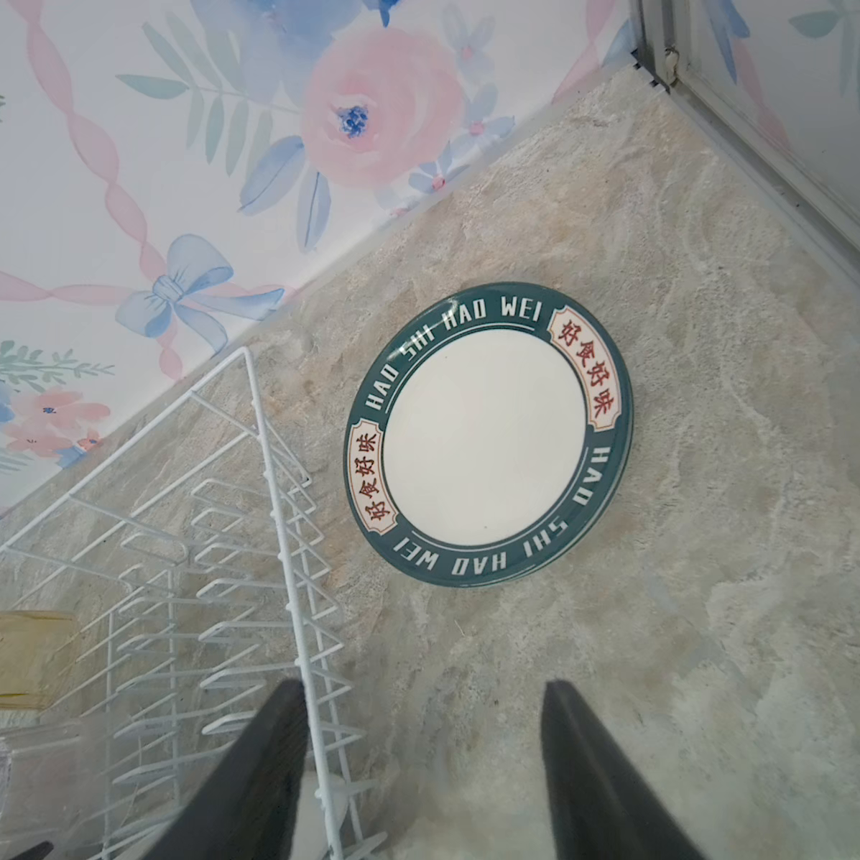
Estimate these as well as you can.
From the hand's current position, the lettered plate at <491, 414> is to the right.
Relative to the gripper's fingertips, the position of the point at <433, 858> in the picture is lower.
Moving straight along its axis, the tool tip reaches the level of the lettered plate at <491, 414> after 24.4 centimetres.
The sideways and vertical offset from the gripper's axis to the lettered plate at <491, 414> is 5.1 centimetres to the right and 5.5 centimetres down.
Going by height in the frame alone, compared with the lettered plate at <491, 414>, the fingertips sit lower.
